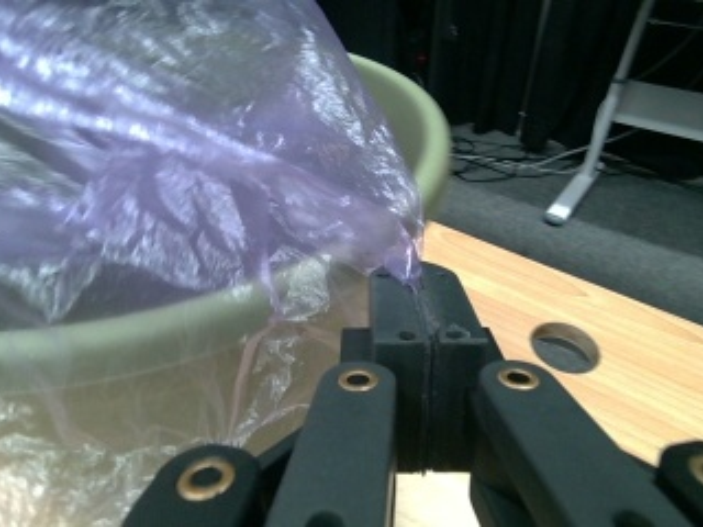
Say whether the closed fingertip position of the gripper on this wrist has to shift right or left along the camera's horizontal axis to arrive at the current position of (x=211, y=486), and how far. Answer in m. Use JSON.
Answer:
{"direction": "left", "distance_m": 0.029}

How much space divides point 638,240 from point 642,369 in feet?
4.546

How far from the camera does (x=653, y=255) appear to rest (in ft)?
4.743

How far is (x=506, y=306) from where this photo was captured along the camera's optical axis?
0.379m

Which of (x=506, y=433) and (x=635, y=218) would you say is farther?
(x=635, y=218)

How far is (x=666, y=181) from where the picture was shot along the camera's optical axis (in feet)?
5.867

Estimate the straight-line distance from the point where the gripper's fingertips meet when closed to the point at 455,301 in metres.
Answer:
0.024

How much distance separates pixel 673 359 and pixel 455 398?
13.49 inches

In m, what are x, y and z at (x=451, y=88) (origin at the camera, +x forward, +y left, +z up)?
(1.975, -0.418, 0.729)

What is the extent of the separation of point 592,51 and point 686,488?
6.676 ft

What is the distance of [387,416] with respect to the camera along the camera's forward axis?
0.204 ft

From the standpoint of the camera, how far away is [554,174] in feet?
6.012

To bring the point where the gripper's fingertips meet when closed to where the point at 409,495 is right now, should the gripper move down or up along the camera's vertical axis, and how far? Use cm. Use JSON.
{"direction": "down", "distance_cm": 12.2}

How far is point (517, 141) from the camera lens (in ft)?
6.657

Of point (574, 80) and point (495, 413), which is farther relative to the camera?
point (574, 80)

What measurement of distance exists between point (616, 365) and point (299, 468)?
1.131 feet

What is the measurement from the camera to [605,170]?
6.034 feet

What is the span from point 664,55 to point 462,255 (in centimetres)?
165.1

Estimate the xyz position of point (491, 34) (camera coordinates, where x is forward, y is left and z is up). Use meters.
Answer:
(1.863, -0.553, 0.909)

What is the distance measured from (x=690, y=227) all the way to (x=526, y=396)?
1870 mm

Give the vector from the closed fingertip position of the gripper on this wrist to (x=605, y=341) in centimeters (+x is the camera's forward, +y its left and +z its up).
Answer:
(23.9, -17.8, -5.2)

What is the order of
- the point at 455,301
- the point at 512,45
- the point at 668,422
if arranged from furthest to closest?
the point at 512,45, the point at 668,422, the point at 455,301

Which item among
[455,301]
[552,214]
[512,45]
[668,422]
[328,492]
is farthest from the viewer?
[512,45]

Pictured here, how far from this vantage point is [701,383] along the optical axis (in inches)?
12.66

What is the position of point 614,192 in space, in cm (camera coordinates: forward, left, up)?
(172.8, -97.2, 26.5)

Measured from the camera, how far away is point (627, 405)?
30.9cm

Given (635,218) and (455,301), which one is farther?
(635,218)
